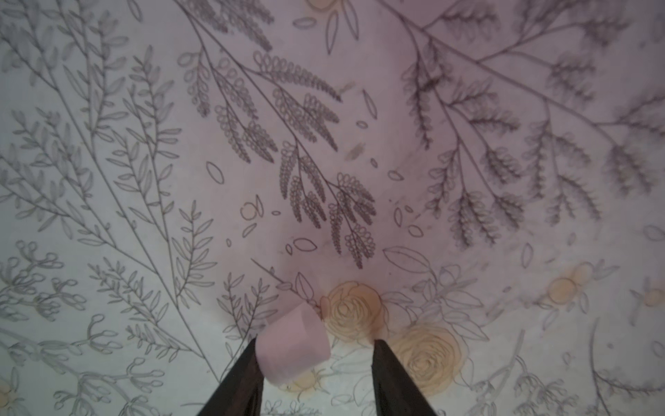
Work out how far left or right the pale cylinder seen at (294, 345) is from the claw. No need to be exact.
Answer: Left by 1cm.
